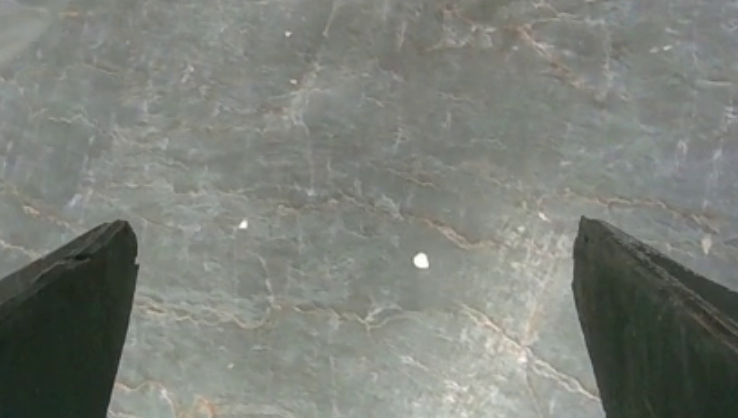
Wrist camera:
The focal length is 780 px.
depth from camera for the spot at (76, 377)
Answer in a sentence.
The range from the camera to the spot at (76, 377) is 0.121 m.
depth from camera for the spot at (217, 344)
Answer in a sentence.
The range from the camera to the spot at (217, 344) is 0.380 m.
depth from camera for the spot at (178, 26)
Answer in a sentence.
The range from the camera to the spot at (178, 26) is 0.425 m.
